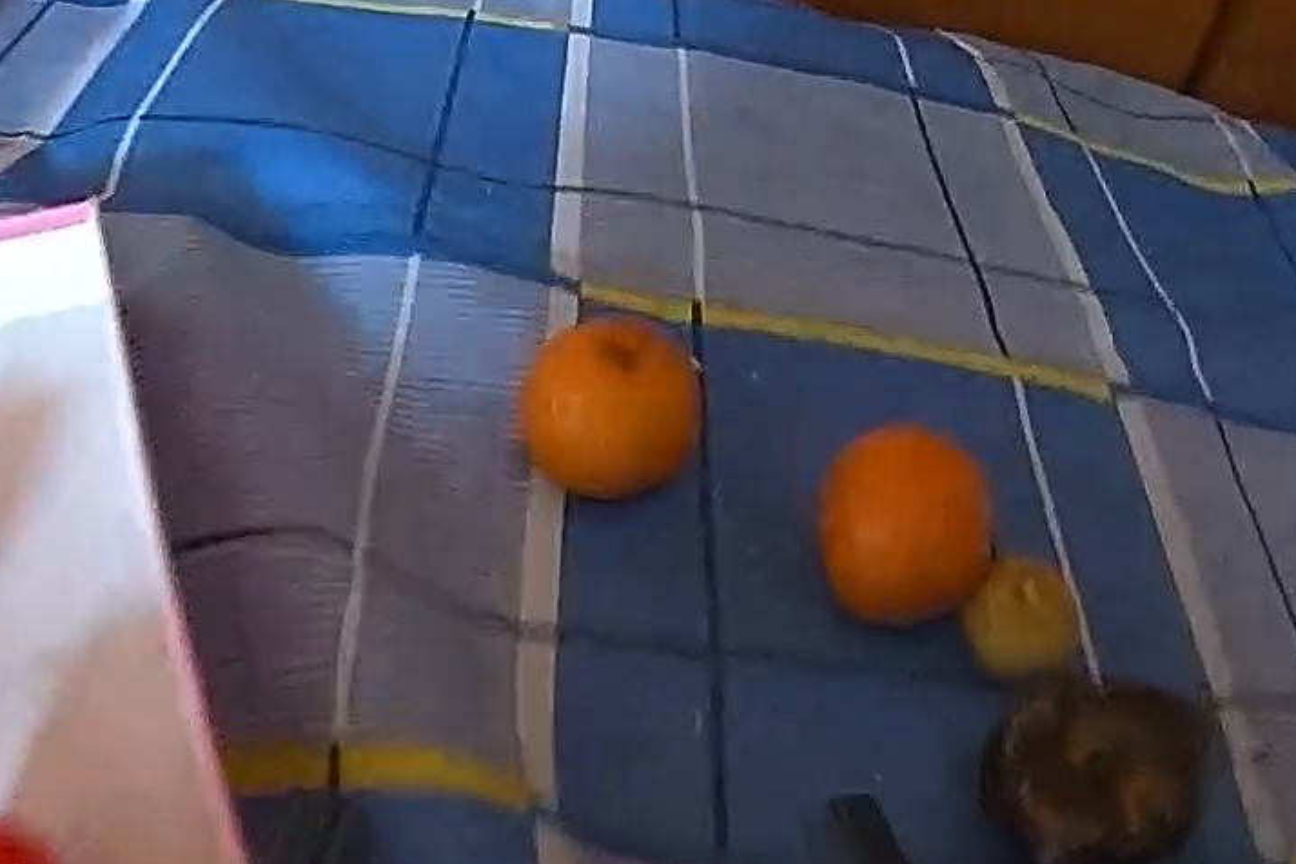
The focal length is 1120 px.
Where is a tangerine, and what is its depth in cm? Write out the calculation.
Pixel: (901, 516)
Edge pixels: (905, 425), (905, 623)
Size in pixels = 623 − 425 = 198 px
Physical size ≈ 4.3 cm
Distance = focal length × physical size / size in pixels = 1120 × 4.3 / 198 = 24.3 cm
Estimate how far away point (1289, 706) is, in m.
0.248
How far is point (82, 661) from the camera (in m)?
0.199
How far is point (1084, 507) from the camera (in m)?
0.281
